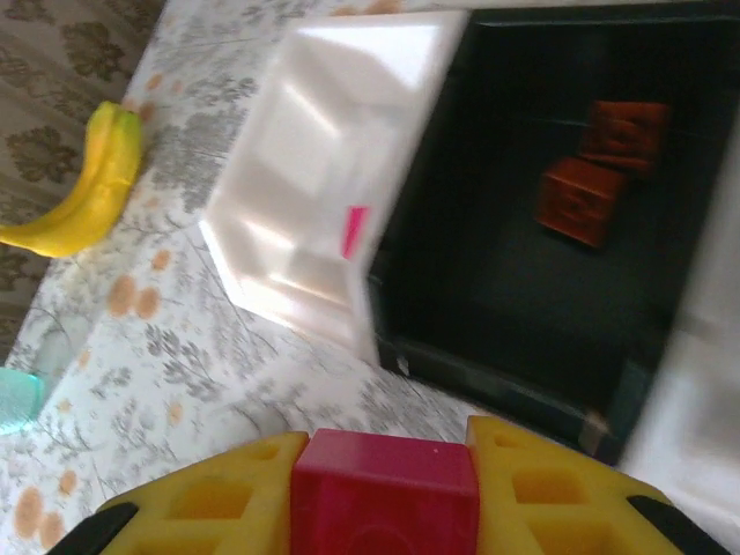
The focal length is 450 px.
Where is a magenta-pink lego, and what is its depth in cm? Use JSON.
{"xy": [384, 491], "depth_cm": 6.8}
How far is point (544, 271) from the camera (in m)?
0.24
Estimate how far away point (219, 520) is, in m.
0.06
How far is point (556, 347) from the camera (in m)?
0.23
